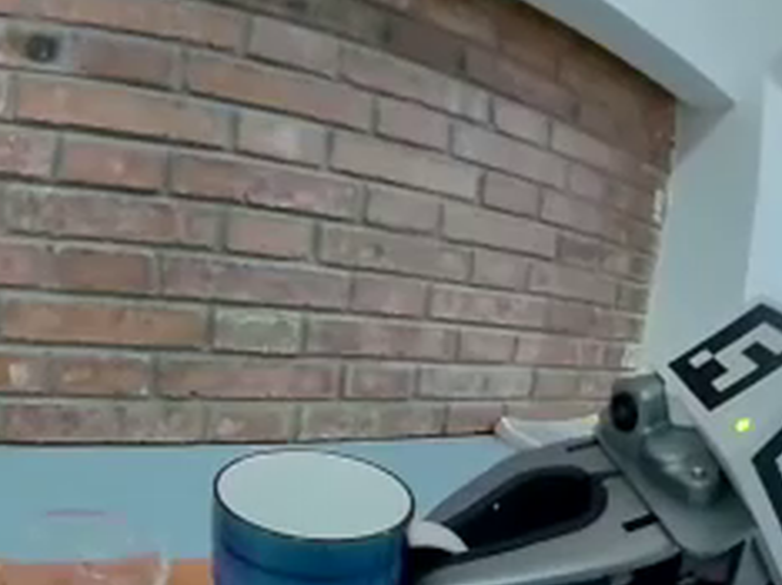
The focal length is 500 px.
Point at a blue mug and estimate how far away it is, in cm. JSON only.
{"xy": [309, 523], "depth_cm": 16.2}
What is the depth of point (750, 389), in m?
0.158
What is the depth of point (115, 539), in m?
0.382
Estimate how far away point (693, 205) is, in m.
0.826
